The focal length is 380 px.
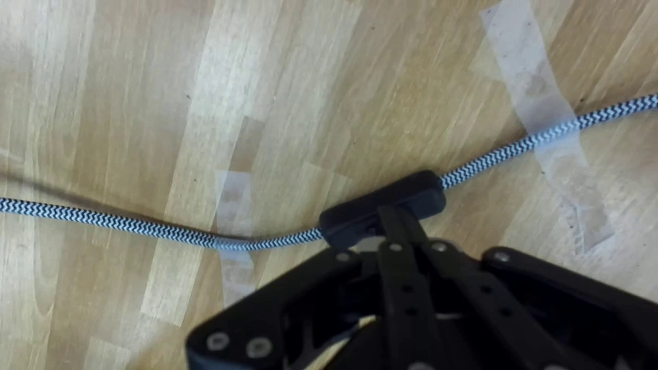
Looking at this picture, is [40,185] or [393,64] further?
[40,185]

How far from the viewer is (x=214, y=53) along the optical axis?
0.164 meters

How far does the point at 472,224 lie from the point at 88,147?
19.0cm

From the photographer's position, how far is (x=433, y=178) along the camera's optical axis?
16.2cm

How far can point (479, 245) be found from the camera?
18.4 cm

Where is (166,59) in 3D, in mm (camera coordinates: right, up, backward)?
(-72, 56, -167)

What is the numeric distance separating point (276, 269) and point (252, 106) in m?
0.085

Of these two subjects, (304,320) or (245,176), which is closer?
(304,320)

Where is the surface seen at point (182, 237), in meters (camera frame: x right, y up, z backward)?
(-0.074, -0.026, -0.190)

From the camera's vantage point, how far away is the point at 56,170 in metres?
0.191

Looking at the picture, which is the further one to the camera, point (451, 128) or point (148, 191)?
point (148, 191)

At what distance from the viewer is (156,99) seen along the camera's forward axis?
174mm

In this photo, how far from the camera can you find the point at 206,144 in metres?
0.178

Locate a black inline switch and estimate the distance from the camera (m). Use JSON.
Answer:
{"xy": [379, 201], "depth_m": 0.166}

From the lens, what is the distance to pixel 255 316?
93 millimetres

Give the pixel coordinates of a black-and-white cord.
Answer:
(129,225)

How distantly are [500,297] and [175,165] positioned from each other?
152 mm

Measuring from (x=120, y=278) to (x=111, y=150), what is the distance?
74 millimetres

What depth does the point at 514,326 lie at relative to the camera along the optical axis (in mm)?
83
